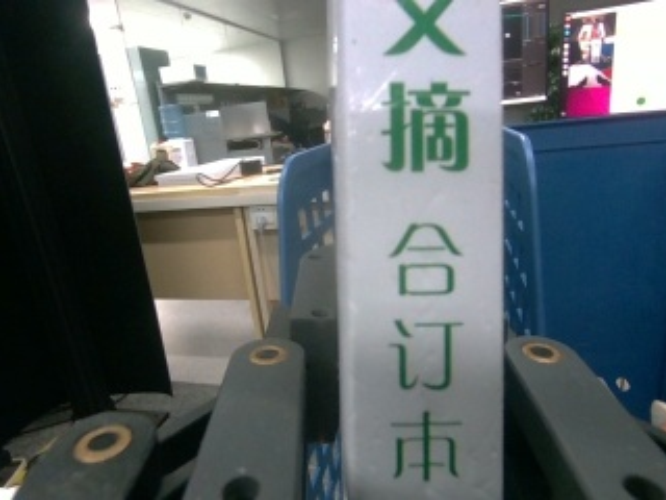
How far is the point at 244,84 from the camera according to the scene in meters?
4.17

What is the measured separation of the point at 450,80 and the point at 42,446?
1.72 meters

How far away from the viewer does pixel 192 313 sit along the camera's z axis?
2.30 m

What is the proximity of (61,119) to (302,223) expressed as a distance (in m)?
1.25

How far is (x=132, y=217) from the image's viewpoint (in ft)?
4.14

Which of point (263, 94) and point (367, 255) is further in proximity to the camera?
point (263, 94)

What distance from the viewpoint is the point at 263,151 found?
4558 millimetres

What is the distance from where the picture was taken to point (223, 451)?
53 mm

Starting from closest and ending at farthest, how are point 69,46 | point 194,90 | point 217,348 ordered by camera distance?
point 69,46 < point 217,348 < point 194,90

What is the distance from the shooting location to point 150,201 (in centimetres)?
157.6

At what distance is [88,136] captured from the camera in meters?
1.19

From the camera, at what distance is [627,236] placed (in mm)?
215

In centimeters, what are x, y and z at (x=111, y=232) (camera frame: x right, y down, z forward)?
(-62.2, -4.9, 127.5)

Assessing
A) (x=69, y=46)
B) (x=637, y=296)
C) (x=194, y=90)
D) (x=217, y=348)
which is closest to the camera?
(x=637, y=296)

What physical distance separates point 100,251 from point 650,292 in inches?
53.19

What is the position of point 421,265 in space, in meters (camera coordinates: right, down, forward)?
(0.011, 0.002, 0.057)

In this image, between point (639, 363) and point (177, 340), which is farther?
point (177, 340)

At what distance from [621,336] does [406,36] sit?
9.31 inches

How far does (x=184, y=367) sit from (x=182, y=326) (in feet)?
1.27

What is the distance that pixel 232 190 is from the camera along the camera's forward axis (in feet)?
4.93

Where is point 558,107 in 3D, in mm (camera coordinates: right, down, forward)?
(796, -502, 1576)

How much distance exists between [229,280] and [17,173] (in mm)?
701
